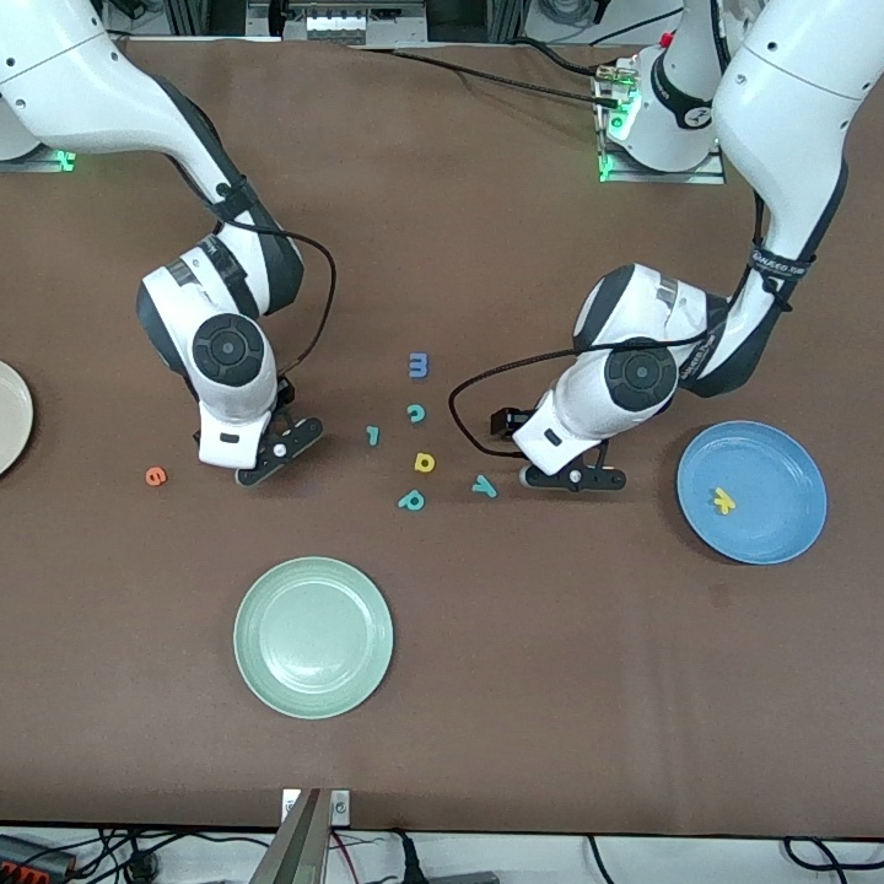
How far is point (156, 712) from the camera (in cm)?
100.2
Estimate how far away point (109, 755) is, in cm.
98.7
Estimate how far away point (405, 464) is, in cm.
110.7
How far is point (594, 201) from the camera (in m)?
1.242
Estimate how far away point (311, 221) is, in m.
1.226
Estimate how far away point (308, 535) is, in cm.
107.4
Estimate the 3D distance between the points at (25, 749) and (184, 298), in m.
0.601
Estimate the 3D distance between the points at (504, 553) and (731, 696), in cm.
32.7
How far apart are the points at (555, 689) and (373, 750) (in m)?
0.241
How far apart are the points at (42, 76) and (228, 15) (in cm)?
195.0
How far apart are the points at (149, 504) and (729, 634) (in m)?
0.778
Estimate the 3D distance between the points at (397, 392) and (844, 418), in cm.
63.0
